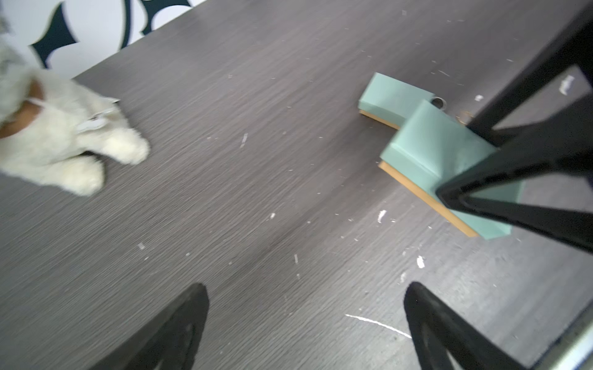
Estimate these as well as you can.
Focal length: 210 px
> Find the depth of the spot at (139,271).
The distance between the lens and the spot at (139,271) is 26.1 cm.
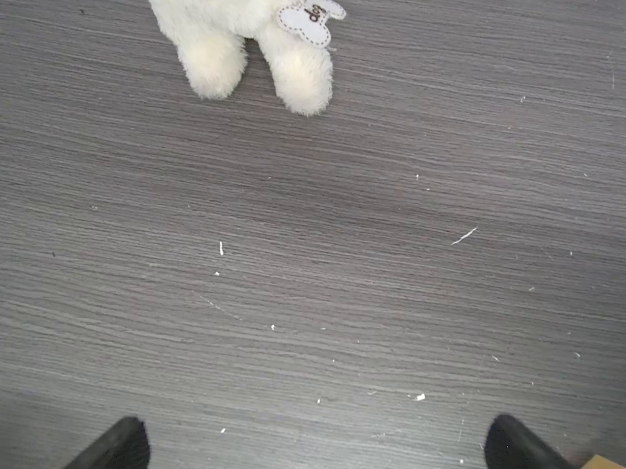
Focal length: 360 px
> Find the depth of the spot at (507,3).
The distance between the lens and the spot at (507,3) is 32.5 cm.
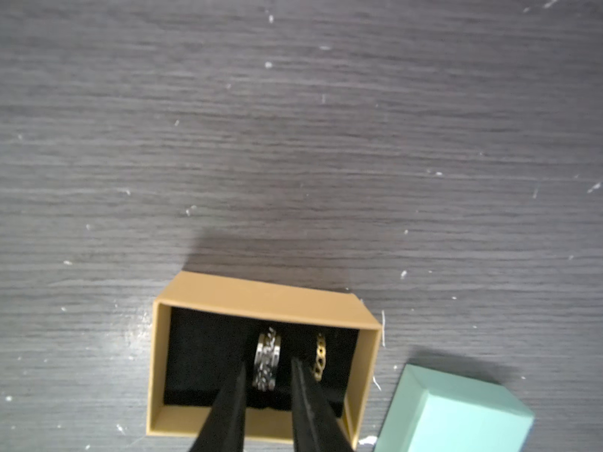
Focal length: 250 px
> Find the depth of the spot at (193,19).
The distance between the lens and the spot at (193,19) is 8.8 cm.
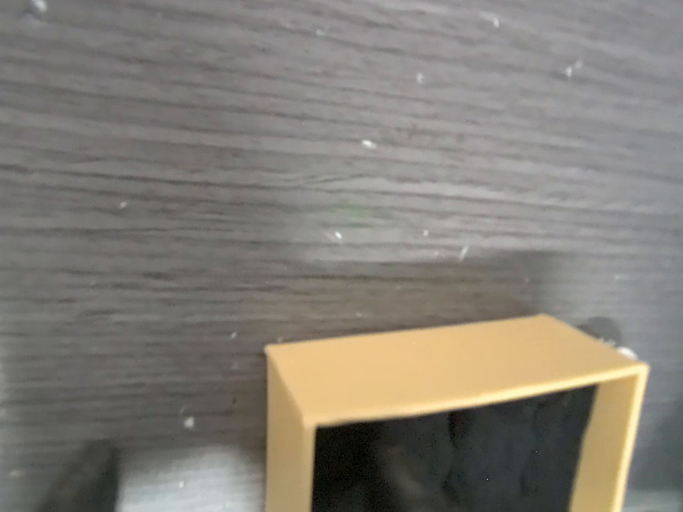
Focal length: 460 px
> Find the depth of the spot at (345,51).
The distance between the lens and the spot at (345,51) is 9.1 cm.
